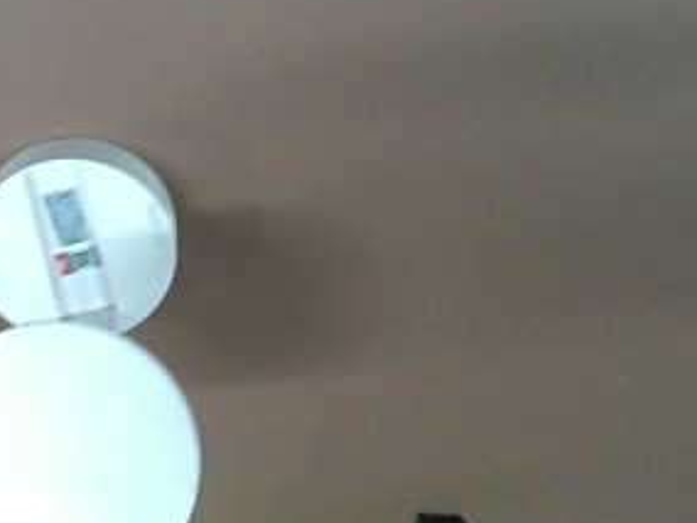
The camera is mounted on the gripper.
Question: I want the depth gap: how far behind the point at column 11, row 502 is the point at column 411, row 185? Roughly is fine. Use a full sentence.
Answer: Relative to the camera, the point at column 411, row 185 is deeper than the point at column 11, row 502 by 22 cm.

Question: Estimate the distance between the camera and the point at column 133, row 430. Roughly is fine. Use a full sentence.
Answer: Measured from the camera, the point at column 133, row 430 is 38 cm away.

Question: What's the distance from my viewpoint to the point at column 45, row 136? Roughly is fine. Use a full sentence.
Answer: The range from the camera to the point at column 45, row 136 is 53 cm.

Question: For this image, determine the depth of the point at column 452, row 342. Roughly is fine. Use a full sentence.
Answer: The distance from the camera to the point at column 452, row 342 is 64 cm.

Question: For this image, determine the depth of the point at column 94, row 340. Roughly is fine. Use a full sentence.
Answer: The camera sees the point at column 94, row 340 at a depth of 38 cm.

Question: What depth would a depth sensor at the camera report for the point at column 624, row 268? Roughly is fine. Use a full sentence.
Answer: The point at column 624, row 268 has a depth from the camera of 64 cm.

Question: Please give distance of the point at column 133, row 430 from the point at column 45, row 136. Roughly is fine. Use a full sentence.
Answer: The point at column 133, row 430 and the point at column 45, row 136 are 22 cm apart.

